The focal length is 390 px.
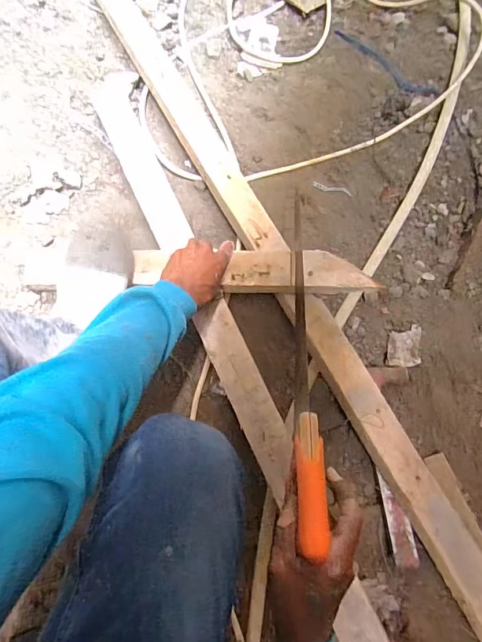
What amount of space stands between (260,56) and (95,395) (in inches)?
31.59

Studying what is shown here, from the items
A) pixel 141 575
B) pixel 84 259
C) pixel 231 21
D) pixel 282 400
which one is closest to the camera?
pixel 141 575

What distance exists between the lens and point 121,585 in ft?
1.045

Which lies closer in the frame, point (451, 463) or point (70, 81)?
point (451, 463)

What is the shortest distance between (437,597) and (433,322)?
39.5 centimetres

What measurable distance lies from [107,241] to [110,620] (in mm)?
419

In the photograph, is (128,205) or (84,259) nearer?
(84,259)

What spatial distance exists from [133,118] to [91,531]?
0.652 m

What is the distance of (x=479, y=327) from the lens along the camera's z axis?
61.3 cm

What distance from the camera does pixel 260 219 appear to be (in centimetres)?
63.1

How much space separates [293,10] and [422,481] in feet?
3.070

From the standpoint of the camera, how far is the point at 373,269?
2.267 ft

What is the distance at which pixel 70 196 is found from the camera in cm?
67.4

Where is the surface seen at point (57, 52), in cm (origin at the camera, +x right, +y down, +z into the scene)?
(-34.3, -50.3, 73.7)

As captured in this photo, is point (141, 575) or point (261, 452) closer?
point (141, 575)

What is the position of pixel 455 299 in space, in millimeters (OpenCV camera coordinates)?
(343, -34, 632)

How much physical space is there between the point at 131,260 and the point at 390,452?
453 mm

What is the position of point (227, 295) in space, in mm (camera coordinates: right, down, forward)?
(-22, -42, 659)

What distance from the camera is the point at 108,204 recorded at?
687 millimetres

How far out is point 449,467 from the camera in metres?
0.569

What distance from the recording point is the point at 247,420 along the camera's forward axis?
1.894 ft

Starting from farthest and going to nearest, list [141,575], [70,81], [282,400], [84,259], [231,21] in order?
[231,21], [70,81], [282,400], [84,259], [141,575]

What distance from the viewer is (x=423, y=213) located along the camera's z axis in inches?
28.50
